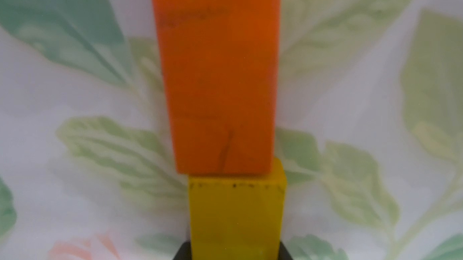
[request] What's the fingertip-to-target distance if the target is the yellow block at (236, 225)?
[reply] 2.8 centimetres
